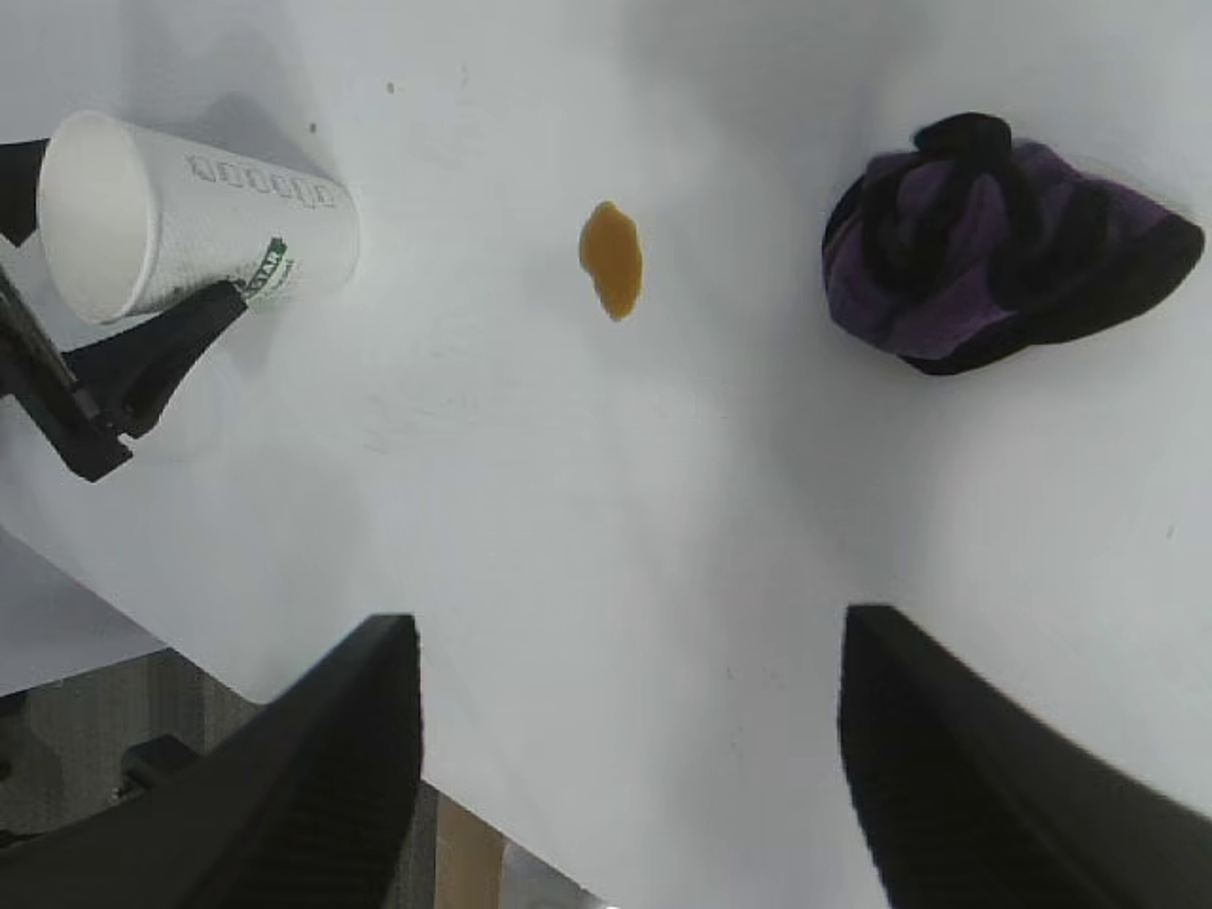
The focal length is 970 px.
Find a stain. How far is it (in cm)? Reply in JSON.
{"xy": [610, 258], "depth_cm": 37.8}
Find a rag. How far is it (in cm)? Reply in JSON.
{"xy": [1004, 249], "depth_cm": 25.2}
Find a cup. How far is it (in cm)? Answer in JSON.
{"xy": [192, 216], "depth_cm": 36.3}
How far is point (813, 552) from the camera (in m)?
0.337
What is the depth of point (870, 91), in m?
0.317
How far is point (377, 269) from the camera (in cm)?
45.7
